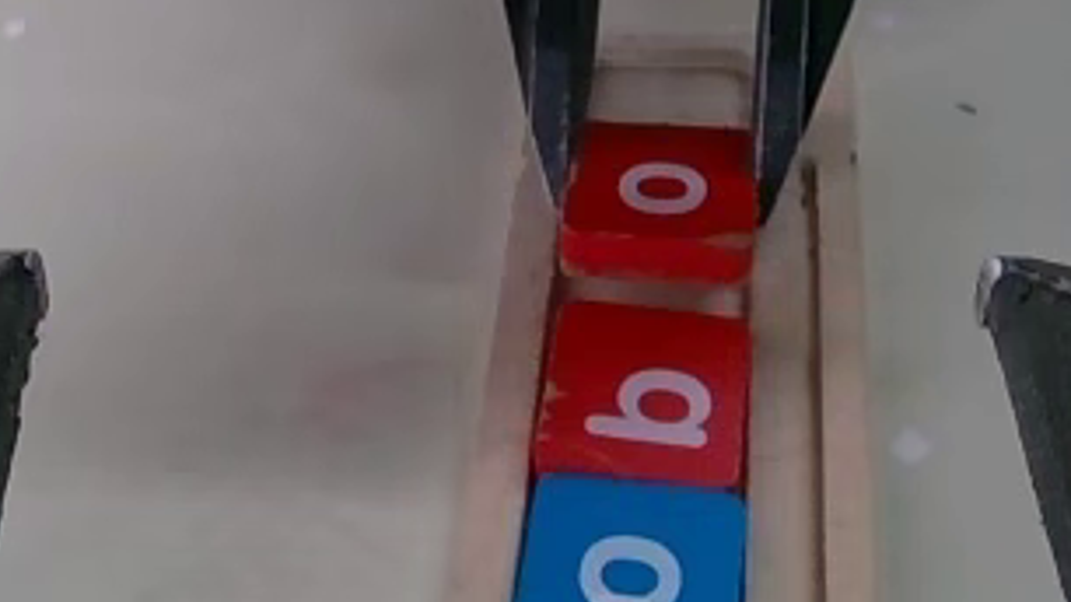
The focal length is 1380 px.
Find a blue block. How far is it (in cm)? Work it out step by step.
Location: (635, 568)
Edge pixels: (520, 571), (739, 597)
Size in pixels = sqrt((739 - 520)**2 + (597 - 571)**2) = 221 px
Actual size ~ 3.1 cm
Distance from the camera = focal length * actual size / size in pixels = 1380 * 3.1 / 221 = 19.4 cm
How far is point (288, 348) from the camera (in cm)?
23.4
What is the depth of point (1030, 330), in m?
0.10
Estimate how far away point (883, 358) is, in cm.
21.7
